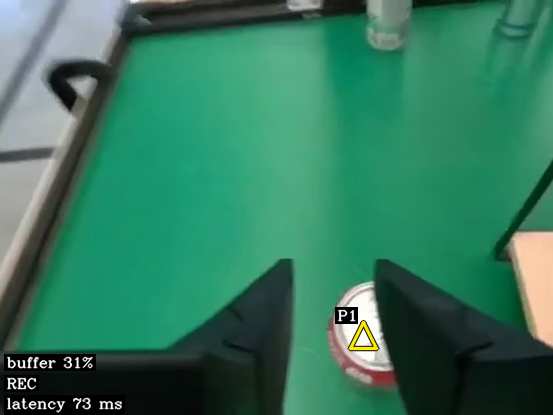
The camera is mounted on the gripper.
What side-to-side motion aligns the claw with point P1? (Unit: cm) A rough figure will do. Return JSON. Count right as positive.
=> {"right_cm": 3}
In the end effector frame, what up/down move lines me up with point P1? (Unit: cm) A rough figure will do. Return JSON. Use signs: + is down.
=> {"down_cm": 10}
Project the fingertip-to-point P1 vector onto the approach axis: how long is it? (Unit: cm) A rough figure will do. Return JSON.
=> {"value_cm": 10}
